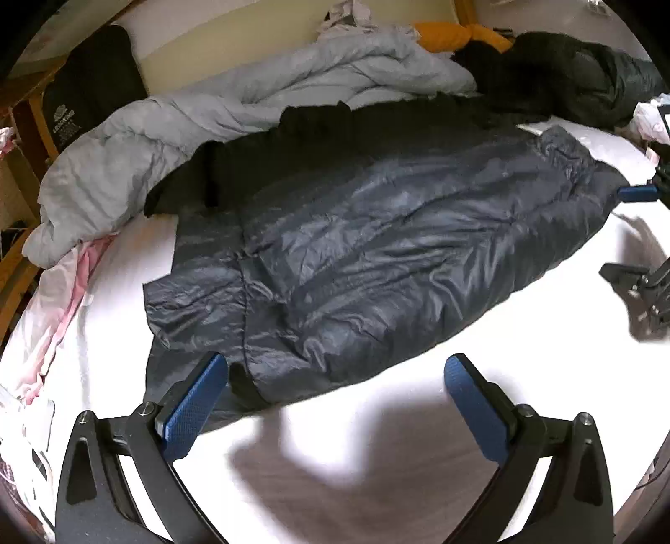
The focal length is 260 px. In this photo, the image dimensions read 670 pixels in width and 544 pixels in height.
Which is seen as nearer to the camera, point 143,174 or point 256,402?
point 256,402

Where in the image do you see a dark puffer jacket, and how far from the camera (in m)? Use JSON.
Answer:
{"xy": [377, 251], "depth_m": 0.150}

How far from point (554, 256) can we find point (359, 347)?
0.494 feet

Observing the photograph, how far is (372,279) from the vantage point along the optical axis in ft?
0.465

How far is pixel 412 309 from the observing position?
0.128m

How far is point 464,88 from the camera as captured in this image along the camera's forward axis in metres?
0.575

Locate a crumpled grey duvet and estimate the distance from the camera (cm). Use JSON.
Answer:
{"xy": [209, 126], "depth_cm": 45.9}

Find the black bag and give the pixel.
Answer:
(90, 90)

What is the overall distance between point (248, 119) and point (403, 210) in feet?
1.635

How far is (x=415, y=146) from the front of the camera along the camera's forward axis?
290mm

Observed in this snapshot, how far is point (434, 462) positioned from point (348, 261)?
123 millimetres

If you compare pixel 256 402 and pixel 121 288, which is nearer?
pixel 256 402

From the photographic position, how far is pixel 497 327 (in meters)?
0.129

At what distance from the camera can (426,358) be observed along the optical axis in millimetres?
131

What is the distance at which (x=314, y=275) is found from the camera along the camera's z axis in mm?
164

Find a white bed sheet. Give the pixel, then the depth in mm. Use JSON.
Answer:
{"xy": [418, 402], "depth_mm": 115}

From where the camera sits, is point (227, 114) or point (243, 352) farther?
point (227, 114)

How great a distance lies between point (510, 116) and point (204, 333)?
59.5 centimetres

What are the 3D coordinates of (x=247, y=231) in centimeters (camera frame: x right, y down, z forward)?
(-9.3, -5.2, 26.5)

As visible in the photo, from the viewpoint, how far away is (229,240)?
0.837ft

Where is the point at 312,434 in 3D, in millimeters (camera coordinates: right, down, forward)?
(-11, 81, 117)
